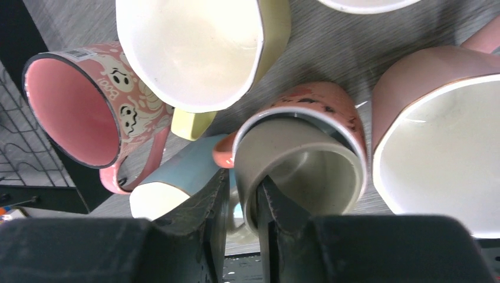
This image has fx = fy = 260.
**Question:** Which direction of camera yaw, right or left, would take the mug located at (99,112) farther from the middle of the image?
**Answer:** Right.

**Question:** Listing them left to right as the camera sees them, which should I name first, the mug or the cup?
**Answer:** The mug.

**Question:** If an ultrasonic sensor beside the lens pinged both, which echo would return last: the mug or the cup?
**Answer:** The mug.

